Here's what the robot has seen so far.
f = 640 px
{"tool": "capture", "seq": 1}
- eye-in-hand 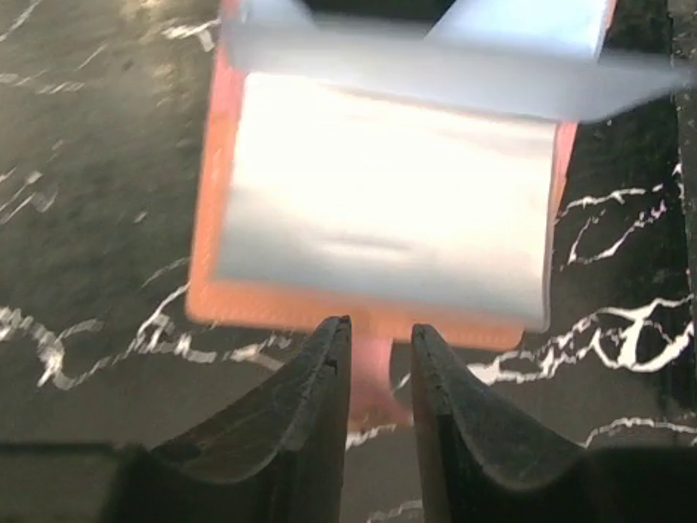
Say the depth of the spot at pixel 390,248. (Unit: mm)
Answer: 194 millimeters.
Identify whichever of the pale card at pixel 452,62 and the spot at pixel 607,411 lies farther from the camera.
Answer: The spot at pixel 607,411.
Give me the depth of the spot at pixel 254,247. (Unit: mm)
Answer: 187 millimeters.
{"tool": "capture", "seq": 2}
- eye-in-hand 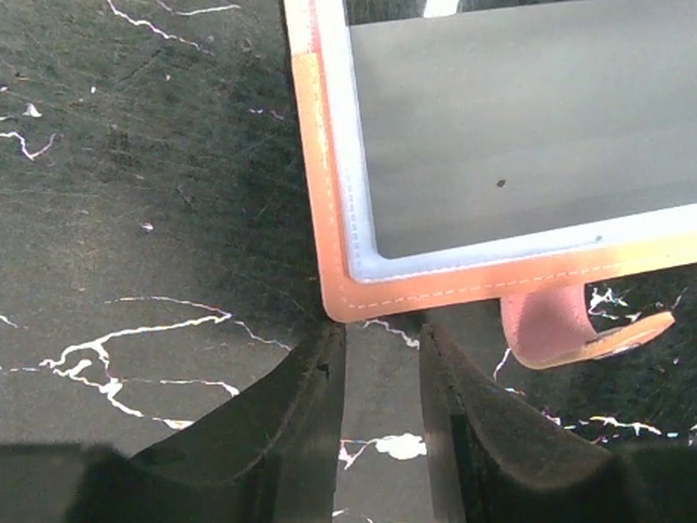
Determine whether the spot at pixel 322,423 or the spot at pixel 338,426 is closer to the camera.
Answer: The spot at pixel 322,423.
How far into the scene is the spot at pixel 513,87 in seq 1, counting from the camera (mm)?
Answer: 177 millimeters.
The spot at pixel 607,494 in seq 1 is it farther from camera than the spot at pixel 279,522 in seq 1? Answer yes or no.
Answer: No.
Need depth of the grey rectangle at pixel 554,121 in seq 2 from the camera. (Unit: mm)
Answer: 127 millimeters.
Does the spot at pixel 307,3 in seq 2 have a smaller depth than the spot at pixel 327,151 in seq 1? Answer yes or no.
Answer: Yes.
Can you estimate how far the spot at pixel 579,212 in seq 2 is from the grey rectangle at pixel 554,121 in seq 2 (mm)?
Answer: 22 millimeters.
